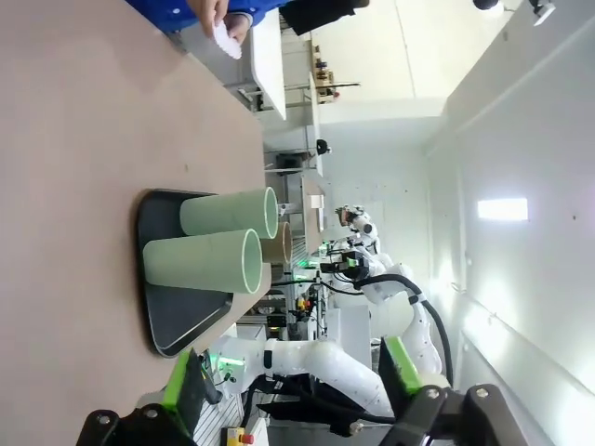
Assess: is the mint cup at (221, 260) too wide for a finger spread of 0.044 metres? yes
As the camera sees it, how much left or right, up or down, and forward or back does the tray at (178, 313) need to travel to get to the mint cup at (221, 260)? Round it. 0.11 metres to the right / 0.10 metres up / 0.13 metres back
